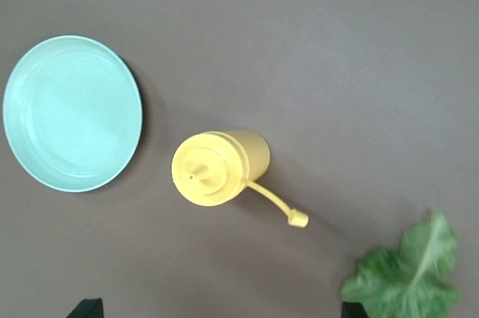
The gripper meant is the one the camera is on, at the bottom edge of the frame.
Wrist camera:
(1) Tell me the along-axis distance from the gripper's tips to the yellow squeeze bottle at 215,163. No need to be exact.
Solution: Roughly 7 inches ahead of the tips.
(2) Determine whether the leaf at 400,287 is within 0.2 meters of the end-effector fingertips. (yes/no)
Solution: no
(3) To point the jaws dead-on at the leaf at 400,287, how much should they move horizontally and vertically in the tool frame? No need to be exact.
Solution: Move 7 inches right and 4 inches down.
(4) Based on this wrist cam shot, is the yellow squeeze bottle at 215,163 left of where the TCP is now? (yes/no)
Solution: yes
